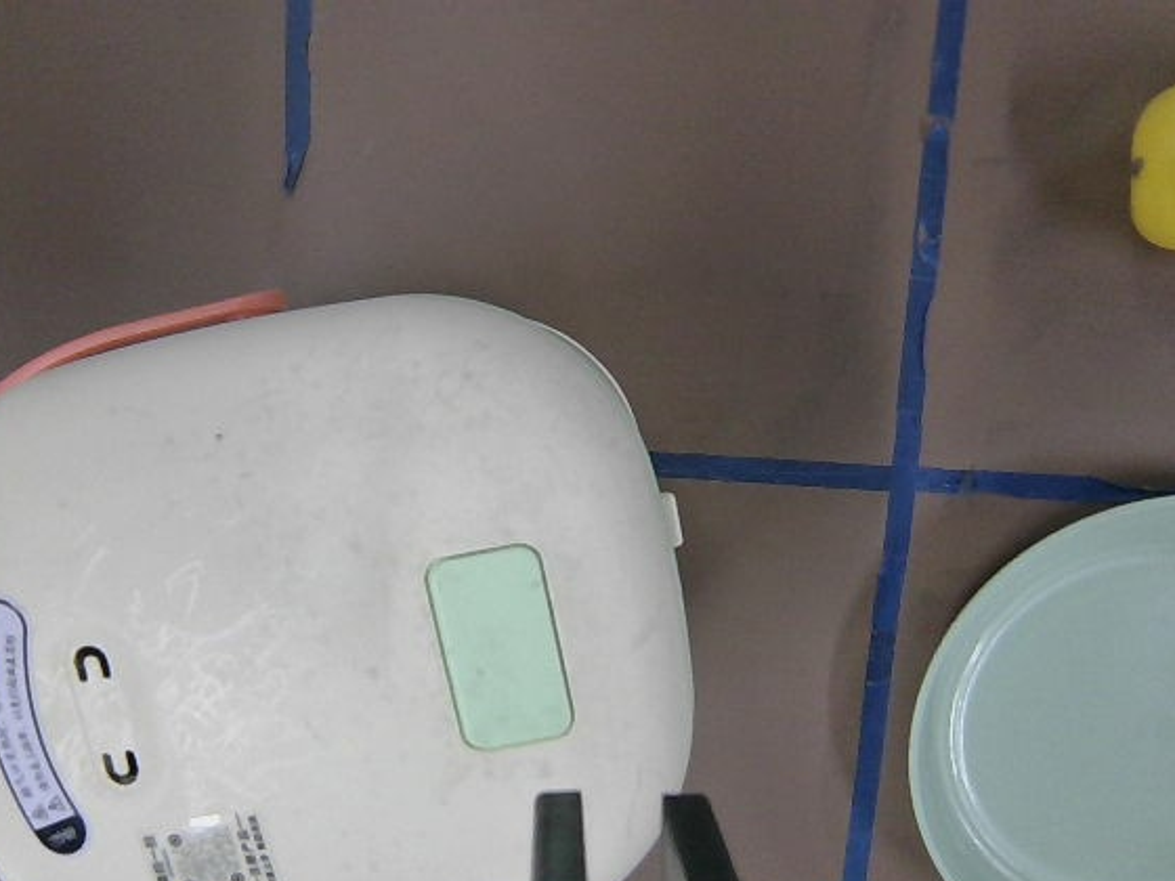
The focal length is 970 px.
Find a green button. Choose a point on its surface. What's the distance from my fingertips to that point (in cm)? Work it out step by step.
Where the fingertips would meet: at (621, 861), depth ≈ 16.0 cm
Green button: at (489, 596), depth ≈ 21.1 cm
Forward = object depth − fingertip depth = 21.1 − 16.0 = 5.1 cm
Right of the fingertips ≈ -2.5 cm
Down from the fingertips ≈ -3.8 cm
Distance = √(forward² + right² + down²) = √(5.1² + (-2.5)² + (-3.8)²) = 6.8 cm
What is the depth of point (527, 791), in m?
0.220
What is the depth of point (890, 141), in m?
0.361
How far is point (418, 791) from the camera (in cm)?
22.0
